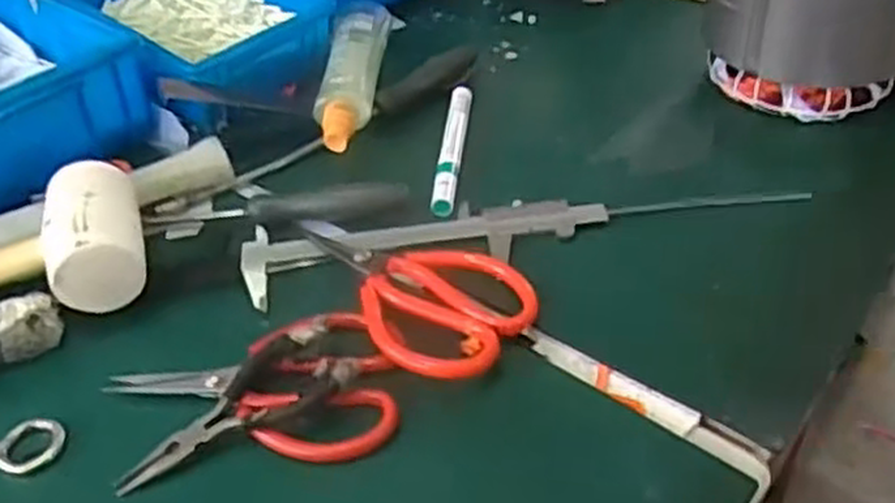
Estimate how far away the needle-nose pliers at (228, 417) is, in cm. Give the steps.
Edge pixels: (115, 486), (359, 372)
Physical size across the view ≈ 14.0 cm
Apparent size = sqrt((359 - 115)^2 + (486 - 372)^2) = 269 px
Focal length ≈ 890 px
Distance = focal length * physical size / apparent size = 890 * 14.0 / 269 = 46.3 cm
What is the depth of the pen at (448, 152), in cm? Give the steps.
Edge pixels: (462, 85), (439, 217)
Physical size across the view ≈ 9.5 cm
Apparent size = sqrt((462 - 439)^2 + (217 - 85)^2) = 134 px
Distance = focal length * physical size / apparent size = 890 * 9.5 / 134 = 63.1 cm
